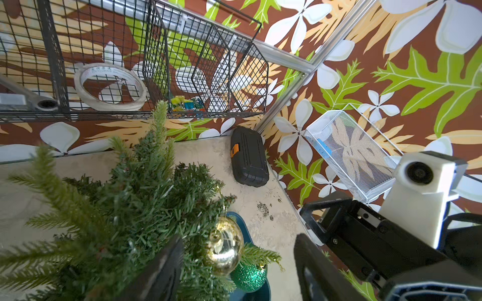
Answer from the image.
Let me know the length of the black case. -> Approximately 25.0 cm.
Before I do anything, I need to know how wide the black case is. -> Roughly 15.1 cm.
